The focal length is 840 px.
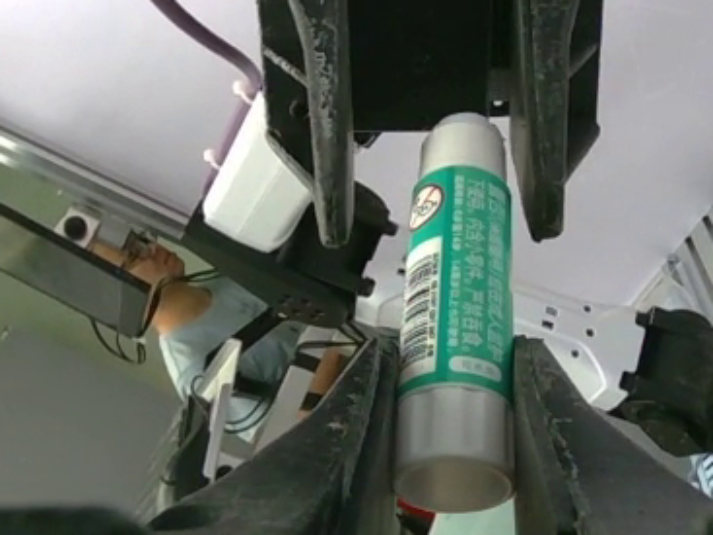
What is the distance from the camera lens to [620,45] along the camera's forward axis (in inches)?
30.56

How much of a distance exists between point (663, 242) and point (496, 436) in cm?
82.2

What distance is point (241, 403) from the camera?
750mm

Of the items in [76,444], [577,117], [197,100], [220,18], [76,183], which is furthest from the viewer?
[76,444]

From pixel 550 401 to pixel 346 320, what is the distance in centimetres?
47.2

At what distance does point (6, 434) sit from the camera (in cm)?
261.4

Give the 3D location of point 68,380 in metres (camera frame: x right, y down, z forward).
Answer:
(-0.922, 0.365, 2.876)

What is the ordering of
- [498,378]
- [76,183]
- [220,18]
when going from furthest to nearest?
[76,183]
[220,18]
[498,378]

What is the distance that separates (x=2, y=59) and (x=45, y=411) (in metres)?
2.064

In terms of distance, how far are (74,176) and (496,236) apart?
825mm

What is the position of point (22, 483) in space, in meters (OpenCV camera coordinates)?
(-0.920, 0.600, 2.484)

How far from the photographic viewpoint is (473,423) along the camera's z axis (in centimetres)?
12.7

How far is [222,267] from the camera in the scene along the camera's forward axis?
1.871 ft

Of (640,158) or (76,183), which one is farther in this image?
(76,183)

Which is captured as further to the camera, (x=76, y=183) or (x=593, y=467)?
(x=76, y=183)

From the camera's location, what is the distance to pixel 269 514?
7.5cm

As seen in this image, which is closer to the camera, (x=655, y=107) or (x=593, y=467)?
(x=593, y=467)

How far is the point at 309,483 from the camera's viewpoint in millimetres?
89

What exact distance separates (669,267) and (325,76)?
2.581ft

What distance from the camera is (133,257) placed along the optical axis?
936 millimetres

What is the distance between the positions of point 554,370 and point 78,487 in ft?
8.521

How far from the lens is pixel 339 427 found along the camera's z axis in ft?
0.357

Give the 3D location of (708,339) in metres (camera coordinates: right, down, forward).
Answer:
(0.243, 0.050, 0.556)
